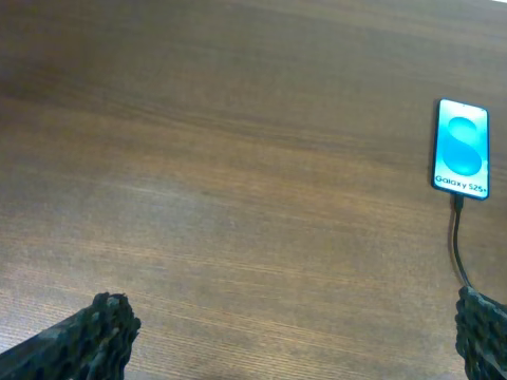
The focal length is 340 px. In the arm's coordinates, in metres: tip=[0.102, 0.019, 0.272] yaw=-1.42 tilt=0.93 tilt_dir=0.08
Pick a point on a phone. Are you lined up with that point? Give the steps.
Phone: at (461, 177)
Spot straight below the gripper: (267, 350)
Gap right in the picture ≈ 0.247 m
Gap up in the picture ≈ 0.211 m
Picture right, in the arm's axes = (cos(yaw), sin(yaw)) = (cos(-1.42), sin(-1.42)) = (0.150, -0.989)
Picture up, in the arm's axes = (-sin(yaw), cos(yaw)) = (0.989, 0.150)
Move = gap right × picture right + gap up × picture up = 0.247 × (0.150, -0.989) + 0.211 × (0.989, 0.150) = (0.246, -0.213) m
Goal = tip + move = (0.102, 0.019) + (0.246, -0.213) = (0.348, -0.194) m
Length of the move = √(0.246² + (-0.213)²) = 0.325 m
Lined up (within 0.02 m)? 0.325 ≥ 0.02, so no
